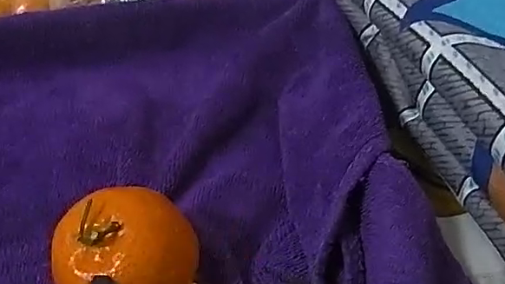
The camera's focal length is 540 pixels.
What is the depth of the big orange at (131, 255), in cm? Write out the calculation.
Physical size ≈ 4.1 cm
Edges: (55, 229), (194, 277)
Size in pixels = √((194 - 55)² + (277 - 229)²) = 147 px
Depth = focal length · physical size / size in pixels = 540 · 4.1 / 147 = 15.1 cm
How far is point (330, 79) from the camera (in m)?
0.196
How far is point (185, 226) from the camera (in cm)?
14.9
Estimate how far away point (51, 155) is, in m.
0.224
